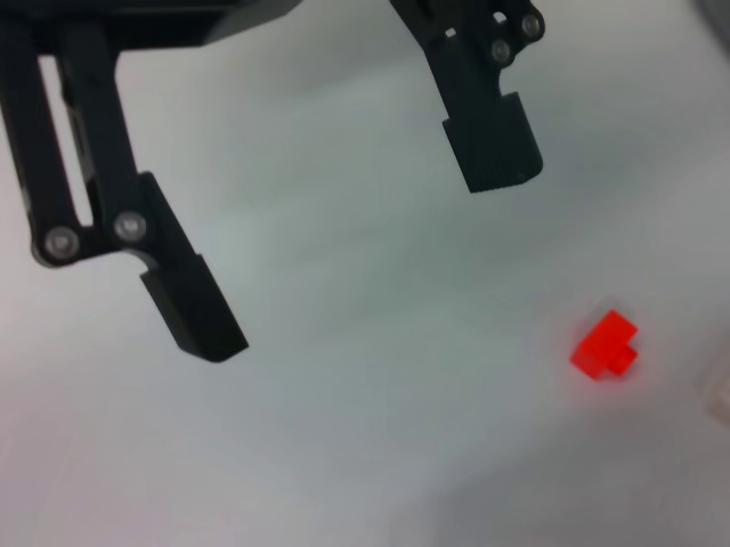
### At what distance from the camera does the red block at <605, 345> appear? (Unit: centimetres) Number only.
19.8

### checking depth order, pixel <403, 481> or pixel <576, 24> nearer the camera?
pixel <403, 481>

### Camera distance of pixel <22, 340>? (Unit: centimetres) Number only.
23.2

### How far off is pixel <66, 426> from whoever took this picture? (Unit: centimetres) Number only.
21.8

